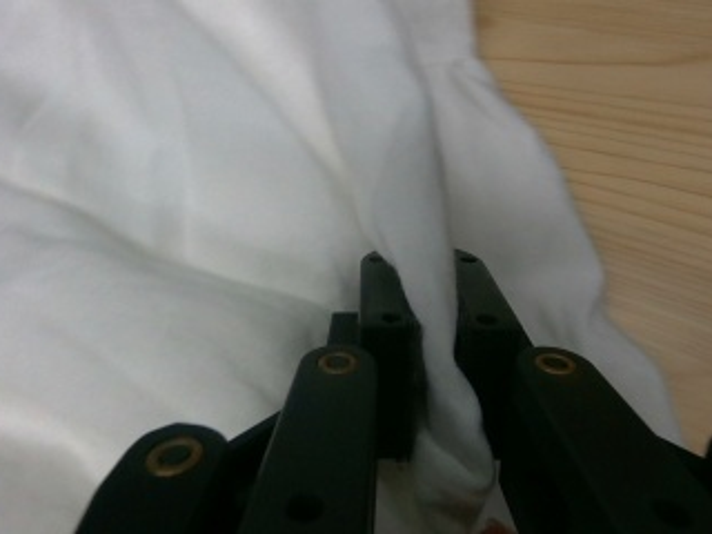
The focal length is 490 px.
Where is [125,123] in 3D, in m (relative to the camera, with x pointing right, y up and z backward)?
(-0.078, 0.049, -0.165)

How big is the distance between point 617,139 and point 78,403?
14.9 centimetres

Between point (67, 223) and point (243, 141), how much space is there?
59 millimetres

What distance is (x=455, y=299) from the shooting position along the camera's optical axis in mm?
87

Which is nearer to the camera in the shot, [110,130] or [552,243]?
[552,243]

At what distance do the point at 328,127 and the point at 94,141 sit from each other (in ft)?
0.279

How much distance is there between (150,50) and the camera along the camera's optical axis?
175 mm

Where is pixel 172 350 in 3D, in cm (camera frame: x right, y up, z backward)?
(-4.1, -1.9, -10.9)

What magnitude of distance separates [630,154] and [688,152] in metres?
0.015

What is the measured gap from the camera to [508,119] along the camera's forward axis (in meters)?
0.125

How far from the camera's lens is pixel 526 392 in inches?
2.57

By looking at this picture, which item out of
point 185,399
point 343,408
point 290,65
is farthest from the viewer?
point 290,65

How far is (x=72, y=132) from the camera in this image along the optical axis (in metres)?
0.169

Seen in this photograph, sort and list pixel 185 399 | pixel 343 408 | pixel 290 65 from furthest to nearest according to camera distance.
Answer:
1. pixel 290 65
2. pixel 185 399
3. pixel 343 408

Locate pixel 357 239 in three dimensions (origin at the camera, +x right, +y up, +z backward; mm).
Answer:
(0, 7, -120)

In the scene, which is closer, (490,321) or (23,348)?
(490,321)

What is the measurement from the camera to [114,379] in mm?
109

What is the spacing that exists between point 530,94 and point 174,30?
12.8 cm

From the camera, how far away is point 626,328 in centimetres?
10.2

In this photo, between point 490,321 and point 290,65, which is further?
point 290,65

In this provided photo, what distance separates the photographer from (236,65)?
16.4cm

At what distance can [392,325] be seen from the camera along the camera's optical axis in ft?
0.255

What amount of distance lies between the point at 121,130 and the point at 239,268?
0.259 feet
